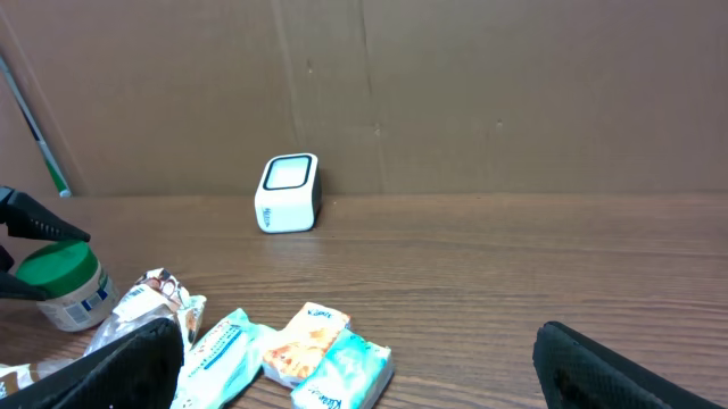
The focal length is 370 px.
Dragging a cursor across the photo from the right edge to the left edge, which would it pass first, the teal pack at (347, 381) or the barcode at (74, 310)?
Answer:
The teal pack
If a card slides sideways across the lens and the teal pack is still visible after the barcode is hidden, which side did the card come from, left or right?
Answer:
Left
